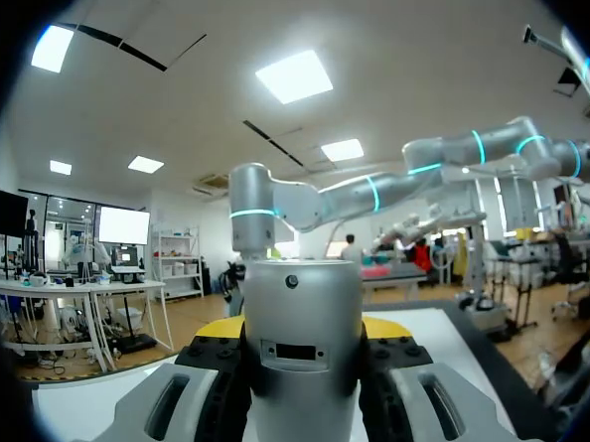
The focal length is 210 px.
Find the depth of point [336, 349].
1: 0.03 m 2: 0.07 m 3: 0.02 m
Answer:
2
Which is the far one, point [421, 113] or point [263, 156]?
1: point [263, 156] 2: point [421, 113]
Answer:
1
Estimate the camera's range to point [379, 271].
1: 4.10 m 2: 2.58 m 3: 1.62 m 4: 1.02 m
Answer:
3
Compute the depth of point [169, 214] in camera coordinates.
1: 1.79 m 2: 4.48 m 3: 2.84 m 4: 7.09 m
Answer:
2
Less than 7 m between the lens and point [373, 137]?
1: Yes 2: No
Answer:
1
depth from camera for point [203, 314]
1: 6.65 m 2: 1.42 m 3: 3.07 m 4: 0.66 m
Answer:
3
